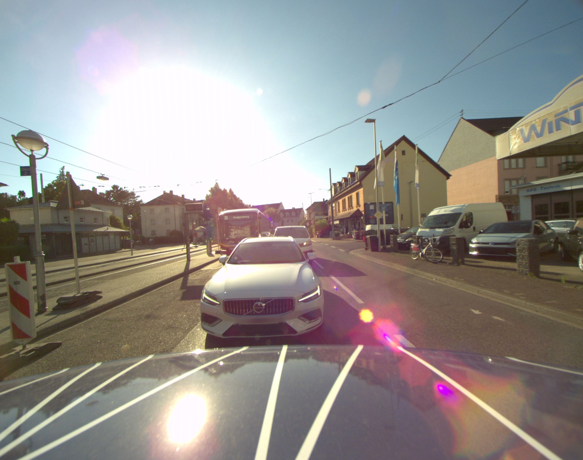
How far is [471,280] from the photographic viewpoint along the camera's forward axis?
6.70 m

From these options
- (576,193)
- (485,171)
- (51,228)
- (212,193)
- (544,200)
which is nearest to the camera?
(576,193)

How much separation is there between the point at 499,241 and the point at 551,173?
3474cm

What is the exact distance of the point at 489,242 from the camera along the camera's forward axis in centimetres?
881

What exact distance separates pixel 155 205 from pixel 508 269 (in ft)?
218

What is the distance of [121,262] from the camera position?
16.5 metres

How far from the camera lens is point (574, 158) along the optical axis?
7787mm

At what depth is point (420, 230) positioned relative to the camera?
39.6ft

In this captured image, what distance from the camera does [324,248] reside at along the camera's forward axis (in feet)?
64.8

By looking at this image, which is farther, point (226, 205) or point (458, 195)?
point (226, 205)

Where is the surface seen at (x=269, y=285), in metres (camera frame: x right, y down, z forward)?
(-0.33, 0.83, 3.28)

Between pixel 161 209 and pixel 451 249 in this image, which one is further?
pixel 161 209

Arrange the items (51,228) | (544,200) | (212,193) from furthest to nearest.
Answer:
1. (212,193)
2. (51,228)
3. (544,200)

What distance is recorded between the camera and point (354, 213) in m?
30.3

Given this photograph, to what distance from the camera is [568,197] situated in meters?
14.8

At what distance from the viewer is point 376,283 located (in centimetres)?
697

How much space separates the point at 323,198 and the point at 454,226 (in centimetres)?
7062

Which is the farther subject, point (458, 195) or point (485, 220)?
point (458, 195)

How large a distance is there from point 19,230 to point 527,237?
3517cm

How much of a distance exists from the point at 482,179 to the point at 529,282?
34.6m

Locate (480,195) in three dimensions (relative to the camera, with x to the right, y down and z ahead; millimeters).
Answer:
(26920, -4938, 32727)

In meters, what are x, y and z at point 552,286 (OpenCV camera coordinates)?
(6.50, 1.42, 5.73)

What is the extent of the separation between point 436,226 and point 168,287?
532 inches
